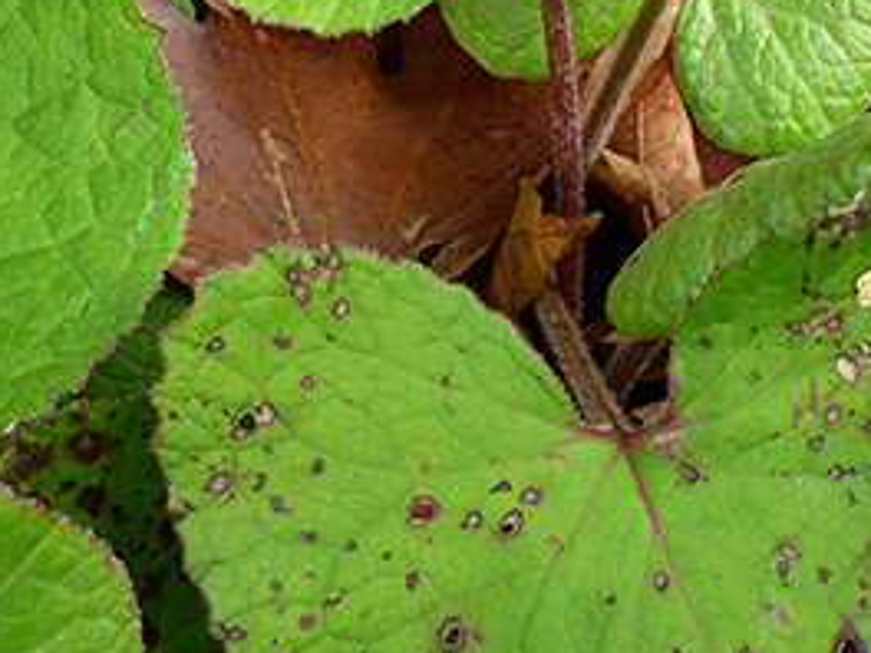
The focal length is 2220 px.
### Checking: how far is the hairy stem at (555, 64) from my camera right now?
34 cm.

